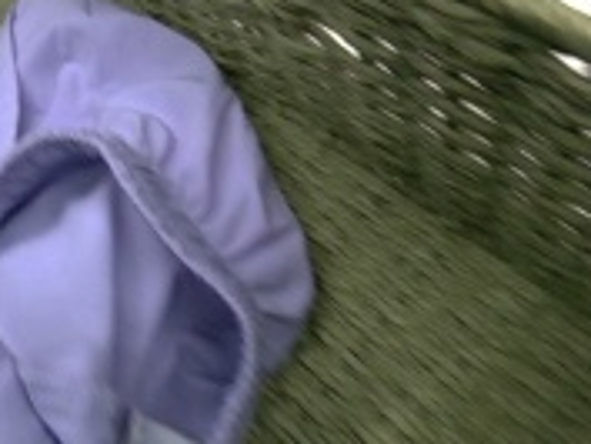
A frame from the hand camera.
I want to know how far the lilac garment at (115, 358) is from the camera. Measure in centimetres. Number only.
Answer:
20.0
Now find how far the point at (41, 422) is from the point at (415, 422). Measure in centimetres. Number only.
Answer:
10.6
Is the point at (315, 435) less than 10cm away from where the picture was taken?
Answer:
No.
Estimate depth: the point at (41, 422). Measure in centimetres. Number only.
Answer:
19.2
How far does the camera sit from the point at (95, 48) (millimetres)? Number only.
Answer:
261
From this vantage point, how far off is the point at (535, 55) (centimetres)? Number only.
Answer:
14.6
